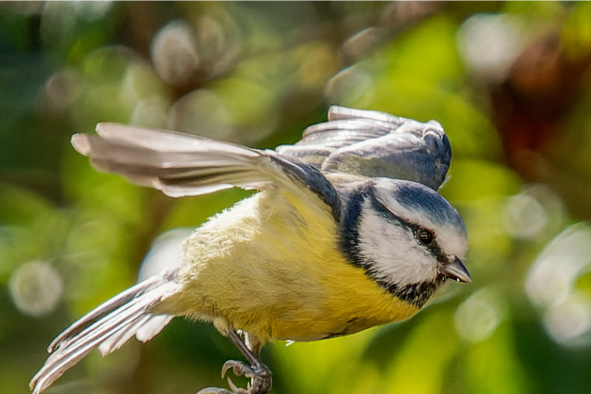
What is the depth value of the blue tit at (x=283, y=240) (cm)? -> around 37.1 centimeters
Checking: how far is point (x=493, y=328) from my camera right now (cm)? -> around 45.7 centimeters
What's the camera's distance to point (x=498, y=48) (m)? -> around 0.523 meters
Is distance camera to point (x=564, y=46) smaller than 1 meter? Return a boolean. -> true
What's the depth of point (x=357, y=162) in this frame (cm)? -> around 42.3 centimeters
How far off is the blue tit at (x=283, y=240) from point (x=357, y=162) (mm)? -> around 60 millimeters
